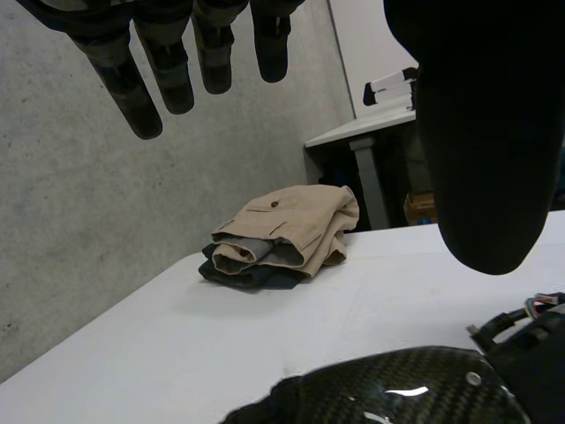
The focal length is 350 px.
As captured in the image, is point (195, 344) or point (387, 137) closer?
point (195, 344)

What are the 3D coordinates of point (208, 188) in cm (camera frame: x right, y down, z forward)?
(-23.3, -8.3, 108.4)

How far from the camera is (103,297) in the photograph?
0.737 m

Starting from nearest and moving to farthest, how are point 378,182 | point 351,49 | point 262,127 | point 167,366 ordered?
point 167,366
point 262,127
point 378,182
point 351,49

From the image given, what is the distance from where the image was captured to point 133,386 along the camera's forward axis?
0.440 metres

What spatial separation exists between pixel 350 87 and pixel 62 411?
255.9 centimetres

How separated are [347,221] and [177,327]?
34.7 centimetres

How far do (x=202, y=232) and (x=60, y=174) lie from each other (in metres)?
0.423

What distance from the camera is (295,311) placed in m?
0.504

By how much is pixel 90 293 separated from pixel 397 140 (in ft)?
6.121

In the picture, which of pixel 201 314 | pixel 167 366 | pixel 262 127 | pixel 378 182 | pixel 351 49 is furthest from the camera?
pixel 351 49

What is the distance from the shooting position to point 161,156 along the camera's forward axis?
0.930 m

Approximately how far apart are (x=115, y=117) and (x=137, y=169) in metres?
0.129

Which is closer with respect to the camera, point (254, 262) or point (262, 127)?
point (254, 262)

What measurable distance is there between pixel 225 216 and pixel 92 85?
53.1 cm

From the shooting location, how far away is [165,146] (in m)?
0.951

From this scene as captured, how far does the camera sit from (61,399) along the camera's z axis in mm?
462

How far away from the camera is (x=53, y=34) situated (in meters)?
0.716

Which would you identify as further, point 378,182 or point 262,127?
point 378,182

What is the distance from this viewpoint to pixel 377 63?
242.6 cm

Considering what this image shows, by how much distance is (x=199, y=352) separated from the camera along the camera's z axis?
47.1cm

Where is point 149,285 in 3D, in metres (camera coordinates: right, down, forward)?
(-0.313, 0.166, 0.810)

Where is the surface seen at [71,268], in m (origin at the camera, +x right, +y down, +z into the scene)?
(-0.423, 0.108, 0.686)
